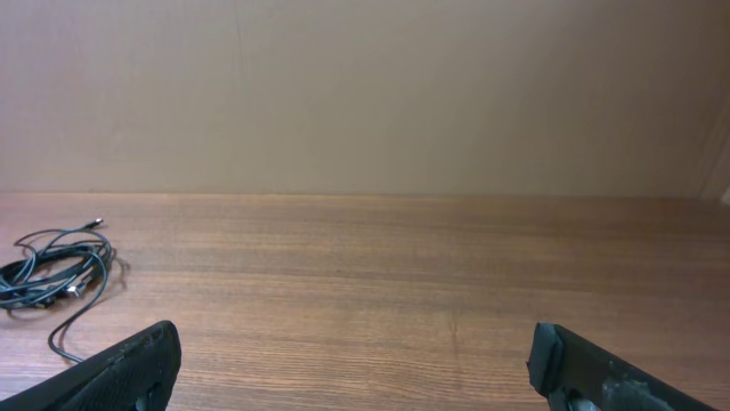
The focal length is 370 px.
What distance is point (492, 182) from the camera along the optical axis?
0.62m

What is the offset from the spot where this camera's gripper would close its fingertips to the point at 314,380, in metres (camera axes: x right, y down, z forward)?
(-0.038, 0.110, 0.208)

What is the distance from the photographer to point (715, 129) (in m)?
0.56

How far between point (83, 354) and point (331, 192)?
1.325ft

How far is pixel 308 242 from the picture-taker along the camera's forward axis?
0.50 m

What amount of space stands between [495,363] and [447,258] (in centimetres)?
16.1

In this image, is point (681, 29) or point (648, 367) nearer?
point (648, 367)

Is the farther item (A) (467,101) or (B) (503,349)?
(A) (467,101)

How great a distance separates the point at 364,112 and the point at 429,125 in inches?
4.10

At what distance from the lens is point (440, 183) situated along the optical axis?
0.63 metres

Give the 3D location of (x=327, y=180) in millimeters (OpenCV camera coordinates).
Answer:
(-57, -40, 636)

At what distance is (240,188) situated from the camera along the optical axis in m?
0.65

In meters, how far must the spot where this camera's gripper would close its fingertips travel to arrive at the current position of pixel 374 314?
0.29

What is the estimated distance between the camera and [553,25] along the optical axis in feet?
1.67

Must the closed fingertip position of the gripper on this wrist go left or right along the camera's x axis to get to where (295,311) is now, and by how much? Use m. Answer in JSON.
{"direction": "left", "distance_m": 0.067}

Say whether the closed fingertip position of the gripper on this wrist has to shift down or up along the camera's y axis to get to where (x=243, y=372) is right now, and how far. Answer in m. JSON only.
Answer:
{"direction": "down", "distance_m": 0.107}

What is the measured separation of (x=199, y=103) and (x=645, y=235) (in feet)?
2.25

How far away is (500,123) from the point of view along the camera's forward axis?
1.887ft

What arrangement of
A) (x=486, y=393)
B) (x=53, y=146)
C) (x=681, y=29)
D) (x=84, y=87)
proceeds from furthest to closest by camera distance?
1. (x=53, y=146)
2. (x=84, y=87)
3. (x=681, y=29)
4. (x=486, y=393)

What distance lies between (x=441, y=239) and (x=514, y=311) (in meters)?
0.15

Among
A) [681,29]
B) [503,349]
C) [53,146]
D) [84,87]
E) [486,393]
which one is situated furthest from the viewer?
[53,146]

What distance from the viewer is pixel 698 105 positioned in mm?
545

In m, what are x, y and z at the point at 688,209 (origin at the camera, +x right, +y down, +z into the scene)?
(0.511, 0.008, 0.572)

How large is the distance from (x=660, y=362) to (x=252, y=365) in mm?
349

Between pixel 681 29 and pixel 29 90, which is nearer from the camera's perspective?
pixel 681 29

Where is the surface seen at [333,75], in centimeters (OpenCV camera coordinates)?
(-4.2, -19.4, 55.8)

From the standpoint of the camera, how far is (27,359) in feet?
1.07
